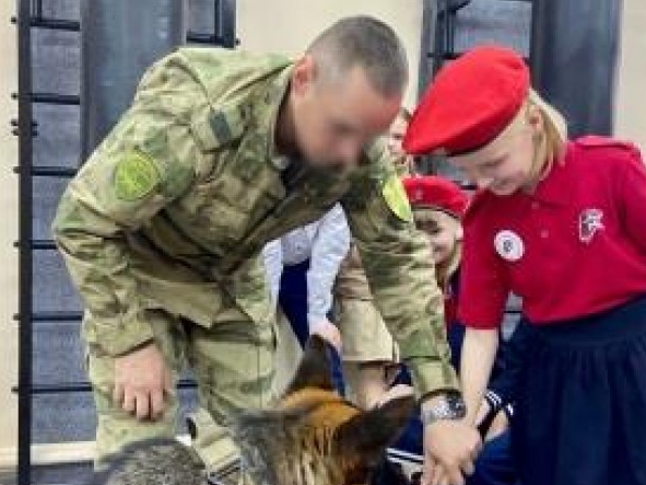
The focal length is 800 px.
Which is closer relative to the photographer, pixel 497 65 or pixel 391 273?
pixel 497 65

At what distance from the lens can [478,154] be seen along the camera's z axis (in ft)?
4.32

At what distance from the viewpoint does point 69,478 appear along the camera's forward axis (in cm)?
326

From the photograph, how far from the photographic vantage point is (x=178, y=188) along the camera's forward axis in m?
1.43

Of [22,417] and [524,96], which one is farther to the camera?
[22,417]

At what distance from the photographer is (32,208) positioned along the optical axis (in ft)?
10.0

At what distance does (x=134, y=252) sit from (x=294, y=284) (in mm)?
1101

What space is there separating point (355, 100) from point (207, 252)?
0.53 m

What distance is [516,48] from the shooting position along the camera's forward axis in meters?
3.78

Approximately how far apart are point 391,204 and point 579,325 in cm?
44

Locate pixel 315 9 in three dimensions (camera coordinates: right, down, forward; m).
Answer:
(-0.03, -1.01, 3.50)

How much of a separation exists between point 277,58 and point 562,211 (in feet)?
1.98

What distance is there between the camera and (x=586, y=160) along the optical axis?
55.1 inches

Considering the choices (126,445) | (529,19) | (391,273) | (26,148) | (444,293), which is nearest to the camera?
(126,445)

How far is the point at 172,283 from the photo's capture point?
1.64 meters

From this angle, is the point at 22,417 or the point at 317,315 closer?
the point at 317,315

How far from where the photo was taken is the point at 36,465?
3.20m

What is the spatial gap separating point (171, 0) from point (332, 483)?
1889 mm

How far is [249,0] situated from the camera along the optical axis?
342 cm

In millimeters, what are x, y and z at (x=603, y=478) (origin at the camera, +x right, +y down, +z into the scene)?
(496, 417, 1393)

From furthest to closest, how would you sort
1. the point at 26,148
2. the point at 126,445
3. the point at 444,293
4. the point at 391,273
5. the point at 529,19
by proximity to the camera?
the point at 529,19
the point at 26,148
the point at 444,293
the point at 391,273
the point at 126,445

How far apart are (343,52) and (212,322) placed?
68 centimetres

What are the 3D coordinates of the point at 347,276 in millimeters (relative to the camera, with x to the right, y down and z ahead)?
(79, 113, 2630)
